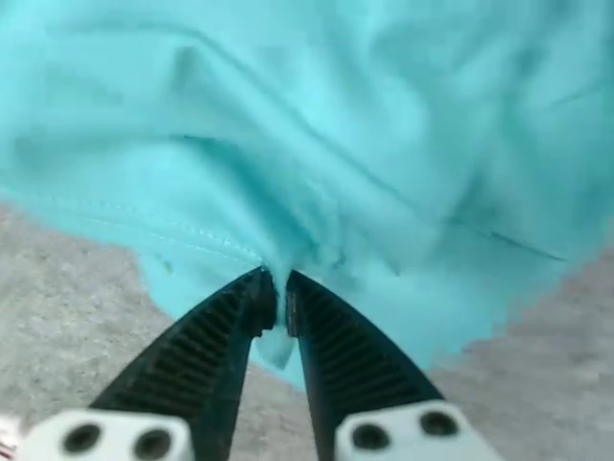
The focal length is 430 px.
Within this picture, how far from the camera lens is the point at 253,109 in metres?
0.116

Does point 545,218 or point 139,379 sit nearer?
point 139,379

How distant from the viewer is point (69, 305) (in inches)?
6.51

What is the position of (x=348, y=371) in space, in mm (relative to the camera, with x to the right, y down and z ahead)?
(10, 31, 92)

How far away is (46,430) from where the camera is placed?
7.2 centimetres

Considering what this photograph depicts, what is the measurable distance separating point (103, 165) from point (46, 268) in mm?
55

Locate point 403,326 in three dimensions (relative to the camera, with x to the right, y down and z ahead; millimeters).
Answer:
(34, 34, 149)

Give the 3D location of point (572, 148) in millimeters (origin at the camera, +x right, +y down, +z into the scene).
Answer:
(69, -20, 112)

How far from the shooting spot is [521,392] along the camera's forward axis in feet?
0.534

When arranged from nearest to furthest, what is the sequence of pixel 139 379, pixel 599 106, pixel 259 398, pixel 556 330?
pixel 139 379 → pixel 599 106 → pixel 556 330 → pixel 259 398

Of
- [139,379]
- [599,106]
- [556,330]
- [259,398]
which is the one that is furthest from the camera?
[259,398]

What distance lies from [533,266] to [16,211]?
16.6cm

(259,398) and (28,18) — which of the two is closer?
(28,18)

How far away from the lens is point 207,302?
111mm

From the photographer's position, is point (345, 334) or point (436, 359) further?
point (436, 359)

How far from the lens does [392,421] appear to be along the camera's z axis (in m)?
0.075

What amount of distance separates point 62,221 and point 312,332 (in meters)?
0.091

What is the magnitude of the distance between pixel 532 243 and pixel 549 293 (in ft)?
0.072

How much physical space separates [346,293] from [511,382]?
74 mm

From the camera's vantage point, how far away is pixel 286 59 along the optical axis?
0.359 ft

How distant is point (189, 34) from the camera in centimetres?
10.9

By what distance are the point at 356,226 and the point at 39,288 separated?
12.0cm

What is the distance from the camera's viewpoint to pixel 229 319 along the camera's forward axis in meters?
0.107
